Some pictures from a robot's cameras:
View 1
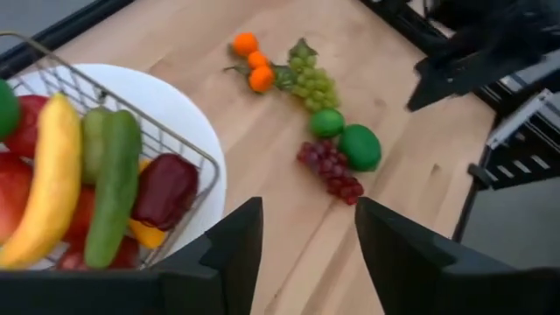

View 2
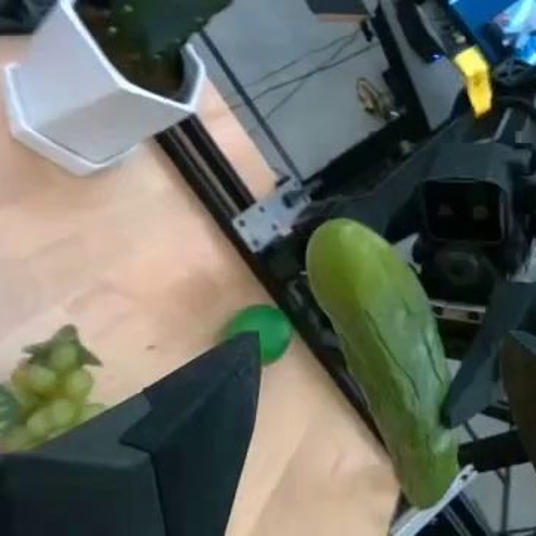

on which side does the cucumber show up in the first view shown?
Left
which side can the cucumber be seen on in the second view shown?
Right
